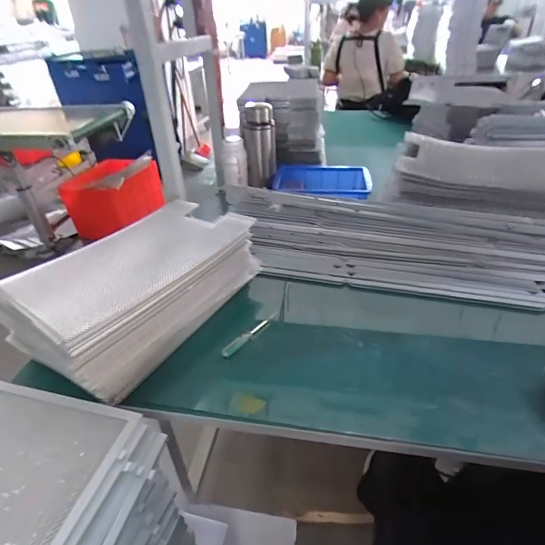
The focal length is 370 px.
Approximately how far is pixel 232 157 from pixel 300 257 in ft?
1.306

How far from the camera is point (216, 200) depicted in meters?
1.166

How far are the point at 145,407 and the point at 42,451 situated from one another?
0.411 ft

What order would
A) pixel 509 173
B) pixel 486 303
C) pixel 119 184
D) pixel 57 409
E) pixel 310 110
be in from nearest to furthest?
pixel 57 409
pixel 486 303
pixel 509 173
pixel 310 110
pixel 119 184

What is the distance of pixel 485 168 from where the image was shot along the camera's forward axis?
2.901ft

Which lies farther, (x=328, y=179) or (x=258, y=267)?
(x=328, y=179)

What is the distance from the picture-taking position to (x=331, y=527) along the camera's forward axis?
107.1cm

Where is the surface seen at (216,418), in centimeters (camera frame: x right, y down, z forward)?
(-7.3, 19.0, 47.7)

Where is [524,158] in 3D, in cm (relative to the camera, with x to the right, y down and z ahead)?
(61.3, -27.7, 89.2)

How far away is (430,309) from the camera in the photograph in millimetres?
682

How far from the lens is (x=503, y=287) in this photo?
0.657 meters

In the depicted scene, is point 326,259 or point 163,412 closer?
point 163,412

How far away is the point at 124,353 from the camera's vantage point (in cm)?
49.2

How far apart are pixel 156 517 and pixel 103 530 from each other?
0.378ft

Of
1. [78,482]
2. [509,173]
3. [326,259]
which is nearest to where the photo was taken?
[78,482]

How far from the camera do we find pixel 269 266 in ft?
2.434

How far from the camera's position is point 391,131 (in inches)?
65.36

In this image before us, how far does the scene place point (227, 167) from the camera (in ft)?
3.321

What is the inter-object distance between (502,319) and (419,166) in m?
0.370

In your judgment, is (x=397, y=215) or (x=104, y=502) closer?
(x=104, y=502)

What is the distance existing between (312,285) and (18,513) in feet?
1.756

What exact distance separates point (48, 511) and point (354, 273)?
0.568m

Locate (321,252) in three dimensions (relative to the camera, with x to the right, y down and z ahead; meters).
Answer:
(0.100, -0.041, 0.754)
